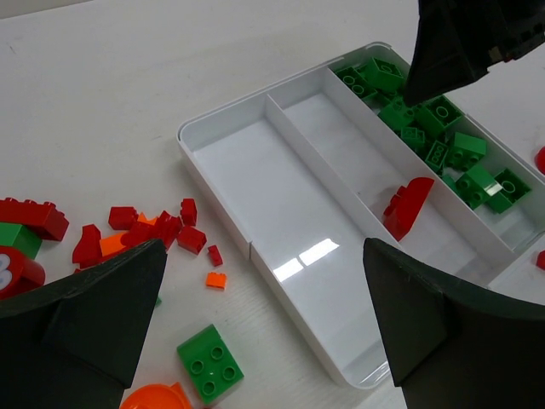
Query: distance gripper fingertips→the white tray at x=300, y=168? Report lengths in inches. No need to be exact.
Result: 8
Query: Is the TCP nearer the tiny green lego at x=210, y=365 or the small green brick at x=468, y=149?
Result: tiny green lego
